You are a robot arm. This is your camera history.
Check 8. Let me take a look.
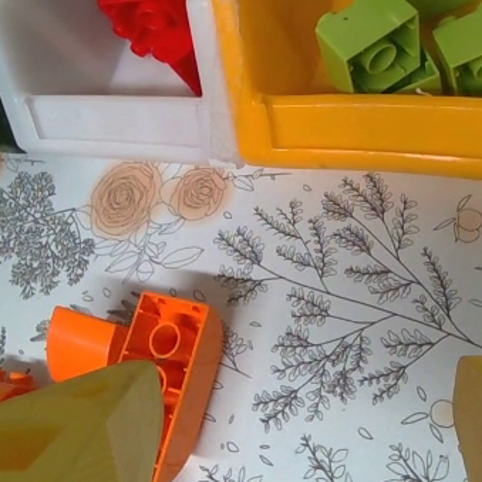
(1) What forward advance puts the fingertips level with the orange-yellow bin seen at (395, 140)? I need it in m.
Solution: 0.109 metres.
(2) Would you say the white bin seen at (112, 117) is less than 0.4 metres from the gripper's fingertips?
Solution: Yes.
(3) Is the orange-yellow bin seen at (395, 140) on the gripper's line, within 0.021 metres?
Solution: No.
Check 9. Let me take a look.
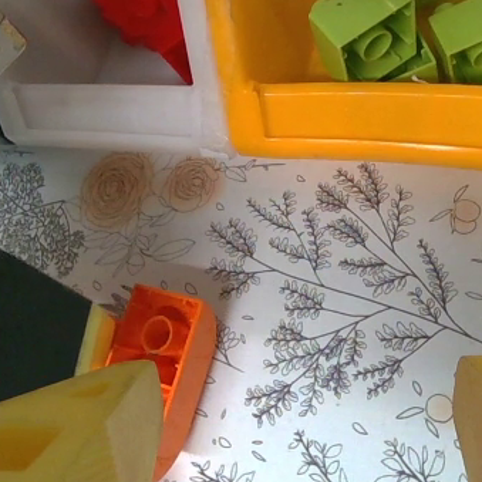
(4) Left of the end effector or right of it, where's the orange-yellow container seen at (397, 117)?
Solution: Right.
